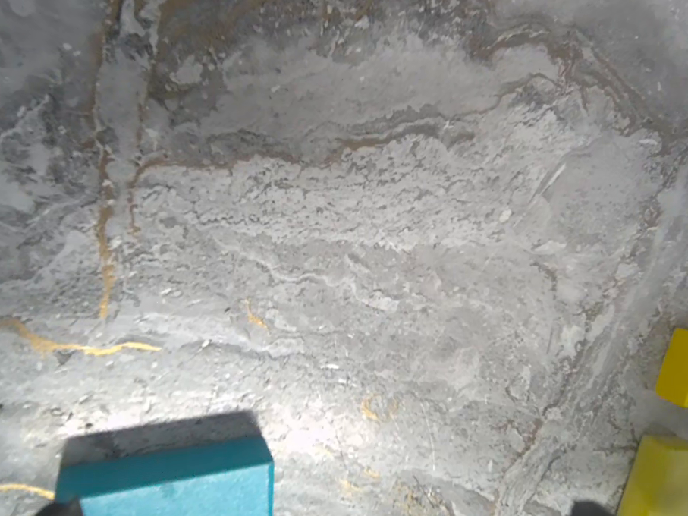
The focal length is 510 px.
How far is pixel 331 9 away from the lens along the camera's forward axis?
14.5 centimetres

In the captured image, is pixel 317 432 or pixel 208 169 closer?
pixel 208 169

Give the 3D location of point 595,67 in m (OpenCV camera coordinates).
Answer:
(0.091, -0.065, 0.187)

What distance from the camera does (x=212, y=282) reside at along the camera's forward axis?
0.486ft

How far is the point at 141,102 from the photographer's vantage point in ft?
0.428

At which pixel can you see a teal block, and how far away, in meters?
(171, 509), 0.143 meters

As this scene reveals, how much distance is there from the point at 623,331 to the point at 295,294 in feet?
0.491

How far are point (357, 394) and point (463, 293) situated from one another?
51 millimetres

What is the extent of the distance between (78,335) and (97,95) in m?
0.060

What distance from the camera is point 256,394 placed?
16.2 cm

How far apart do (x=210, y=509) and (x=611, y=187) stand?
0.591 ft

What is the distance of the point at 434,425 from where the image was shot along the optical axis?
0.193 metres

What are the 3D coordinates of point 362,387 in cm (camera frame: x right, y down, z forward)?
(0.6, 4.1, 17.7)

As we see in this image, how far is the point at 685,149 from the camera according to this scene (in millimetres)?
215

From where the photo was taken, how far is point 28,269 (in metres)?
0.128

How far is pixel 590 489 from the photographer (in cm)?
23.7

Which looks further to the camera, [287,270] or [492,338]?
[492,338]

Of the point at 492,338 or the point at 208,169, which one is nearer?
the point at 208,169
